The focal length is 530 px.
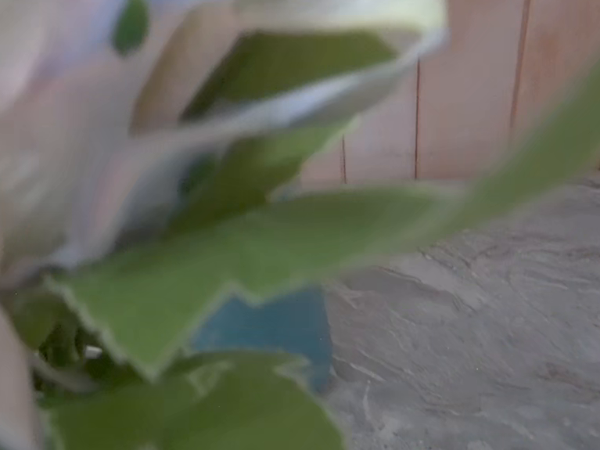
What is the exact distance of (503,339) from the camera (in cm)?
40.5

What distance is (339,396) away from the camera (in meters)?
0.371

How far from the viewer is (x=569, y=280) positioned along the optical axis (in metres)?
0.443

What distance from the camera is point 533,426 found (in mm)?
351

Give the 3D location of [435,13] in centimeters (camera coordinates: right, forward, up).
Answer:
(1.1, 6.1, 1.9)

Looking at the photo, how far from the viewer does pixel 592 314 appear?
41.8 cm

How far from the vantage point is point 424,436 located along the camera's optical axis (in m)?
0.346

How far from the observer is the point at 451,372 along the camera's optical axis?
384mm

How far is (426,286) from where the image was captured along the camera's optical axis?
451 millimetres

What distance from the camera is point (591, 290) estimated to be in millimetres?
435

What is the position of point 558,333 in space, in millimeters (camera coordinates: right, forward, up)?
(150, 406, -68)

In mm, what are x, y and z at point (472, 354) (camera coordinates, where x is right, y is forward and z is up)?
(103, 396, -81)
